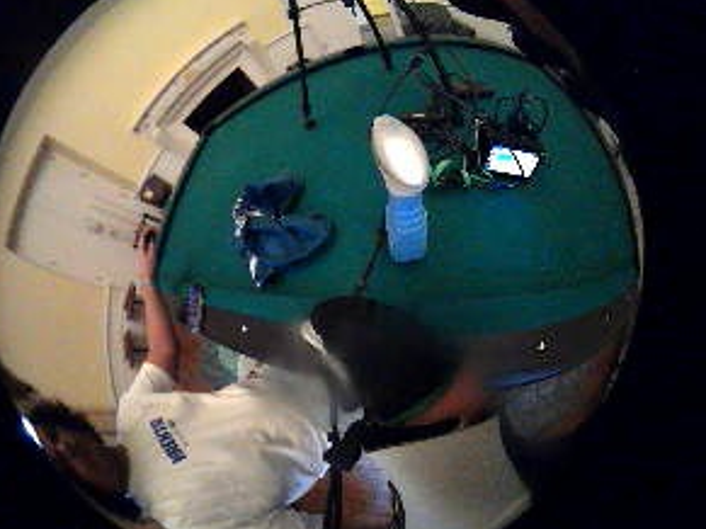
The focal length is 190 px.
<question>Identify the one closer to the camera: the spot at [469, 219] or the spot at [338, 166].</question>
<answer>That's the spot at [469, 219].</answer>
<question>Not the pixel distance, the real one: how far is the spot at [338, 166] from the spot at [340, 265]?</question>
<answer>I'd say 27.7 centimetres.</answer>
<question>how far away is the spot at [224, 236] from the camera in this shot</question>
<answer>Roughly 54.5 centimetres from the viewpoint.</answer>
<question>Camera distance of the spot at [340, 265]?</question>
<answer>Approximately 40.2 centimetres.</answer>
